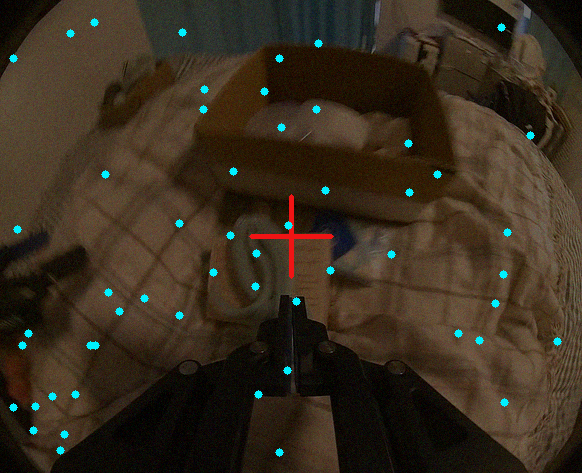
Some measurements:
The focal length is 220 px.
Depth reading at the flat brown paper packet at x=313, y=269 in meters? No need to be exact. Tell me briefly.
Roughly 0.16 meters.
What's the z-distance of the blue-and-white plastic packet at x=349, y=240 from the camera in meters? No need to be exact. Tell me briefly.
Maybe 0.20 meters.
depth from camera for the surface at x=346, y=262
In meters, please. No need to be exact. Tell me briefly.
Looks like 0.18 meters.
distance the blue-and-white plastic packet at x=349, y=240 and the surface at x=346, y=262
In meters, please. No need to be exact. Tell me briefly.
Roughly 0.02 meters.
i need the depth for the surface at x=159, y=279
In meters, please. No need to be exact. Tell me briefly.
Close to 0.18 meters.
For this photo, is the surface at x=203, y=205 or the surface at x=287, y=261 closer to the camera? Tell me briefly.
The surface at x=287, y=261, it seems.
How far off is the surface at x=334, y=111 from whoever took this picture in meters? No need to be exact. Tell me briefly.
I'd estimate 0.21 meters.
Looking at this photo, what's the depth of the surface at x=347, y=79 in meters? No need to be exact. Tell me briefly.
The depth is 0.25 meters.
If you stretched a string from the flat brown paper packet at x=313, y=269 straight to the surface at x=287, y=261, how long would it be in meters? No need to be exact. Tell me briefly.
Looks like 0.02 meters.
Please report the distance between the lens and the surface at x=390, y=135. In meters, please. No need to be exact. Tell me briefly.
0.23 meters.
